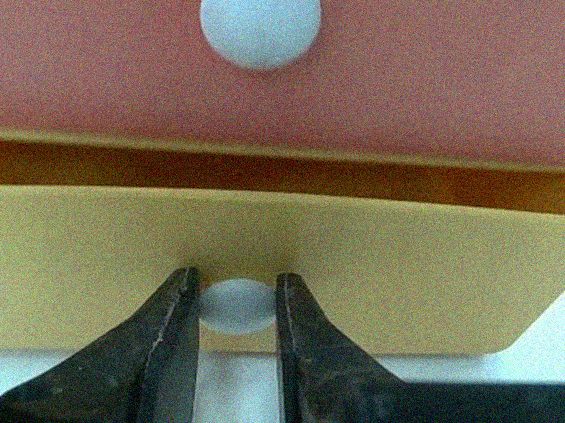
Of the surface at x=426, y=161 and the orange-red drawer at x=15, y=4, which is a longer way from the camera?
The surface at x=426, y=161 sits farther back.
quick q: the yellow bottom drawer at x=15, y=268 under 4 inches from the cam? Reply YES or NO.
NO
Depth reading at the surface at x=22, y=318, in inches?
6.0 inches, roughly.
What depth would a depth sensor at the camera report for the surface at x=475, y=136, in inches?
Maybe 5.4 inches.
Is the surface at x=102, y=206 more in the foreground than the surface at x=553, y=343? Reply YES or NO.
YES
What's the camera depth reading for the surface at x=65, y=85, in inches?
4.5 inches.
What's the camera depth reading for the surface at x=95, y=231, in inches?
Somewhere near 5.2 inches.
